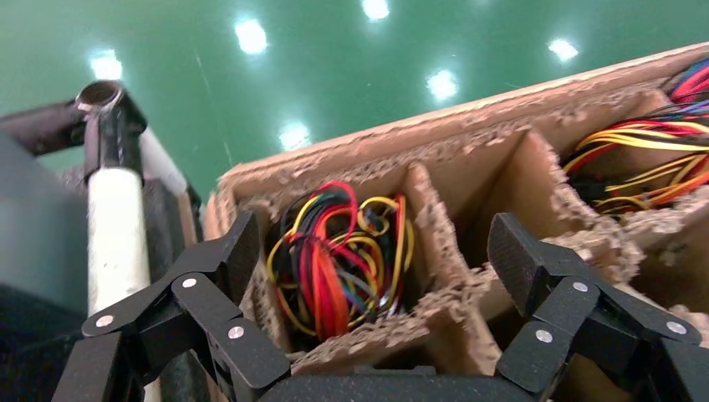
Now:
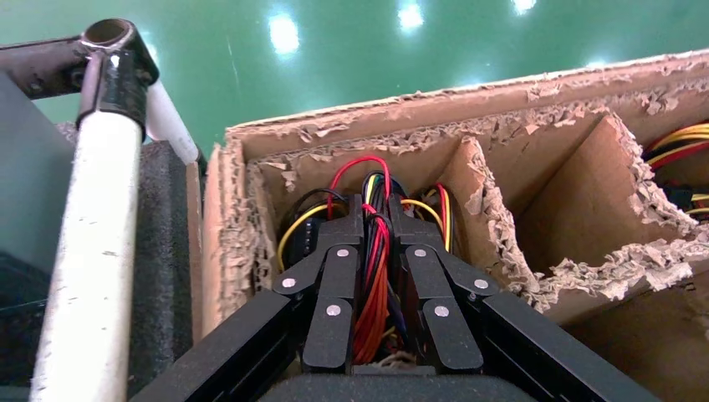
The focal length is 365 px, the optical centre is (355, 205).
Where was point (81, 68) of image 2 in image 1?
[80, 128]
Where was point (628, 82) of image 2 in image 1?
[541, 104]
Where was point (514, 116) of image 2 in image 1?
[453, 141]
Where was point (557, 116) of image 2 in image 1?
[488, 137]
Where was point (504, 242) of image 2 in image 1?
[446, 248]
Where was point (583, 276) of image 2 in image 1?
hidden
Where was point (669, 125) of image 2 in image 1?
[584, 130]
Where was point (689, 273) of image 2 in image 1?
[590, 256]
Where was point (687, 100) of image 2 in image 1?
[593, 111]
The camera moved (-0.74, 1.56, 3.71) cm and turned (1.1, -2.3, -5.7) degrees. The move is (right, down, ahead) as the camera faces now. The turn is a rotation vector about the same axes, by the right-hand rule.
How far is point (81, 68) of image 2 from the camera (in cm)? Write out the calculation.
Same point in image 1: (80, 128)
Lens distortion: small
Without the rotation = (80, 128) rotated by (-1.1, 2.3, 5.7) degrees = (112, 112)
Parallax in y = 112 - 68 = 44 px
Pixels from centre = 112 - 205 = -93 px
Depth = (focal length * move down - pixels from centre * move ahead) / parallax = (365 * 1.56 - (-93) * 3.71) / 44 = (569.4 - (-345.03)) / 44 = 914.43 / 44 = 20.8 cm
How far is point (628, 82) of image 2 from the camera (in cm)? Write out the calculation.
Same point in image 1: (541, 104)
Lens distortion: small
Without the rotation = (541, 104) rotated by (-1.1, 2.3, 5.7) degrees = (568, 129)
Parallax in x = 568 - 628 = -60 px
Pixels from centre = 568 - 355 = 213 px
Depth = (focal length * move right - pixels from centre * move ahead) / parallax = (365 * (-0.74) - 213 * 3.71) / (-60) = (-270.1 - 790.23) / (-60) = -1060.33 / (-60) = 17.7 cm
